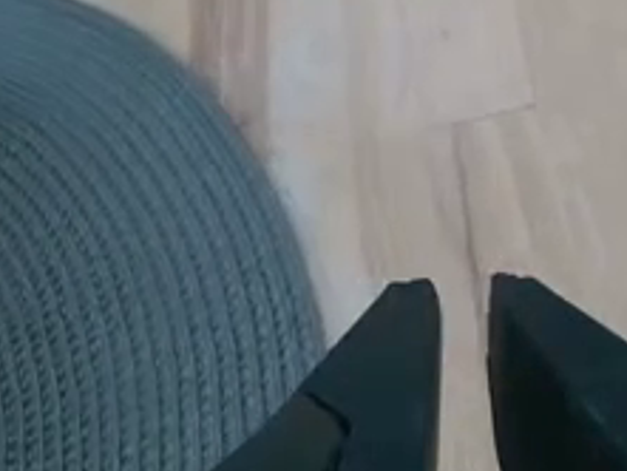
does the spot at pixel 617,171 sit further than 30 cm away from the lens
Nope

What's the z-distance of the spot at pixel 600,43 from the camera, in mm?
218 mm

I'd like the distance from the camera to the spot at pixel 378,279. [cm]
22.0 cm

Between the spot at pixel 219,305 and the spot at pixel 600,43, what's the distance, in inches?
4.5 in

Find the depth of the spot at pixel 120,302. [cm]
24.5 cm

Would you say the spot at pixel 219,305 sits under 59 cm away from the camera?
Yep

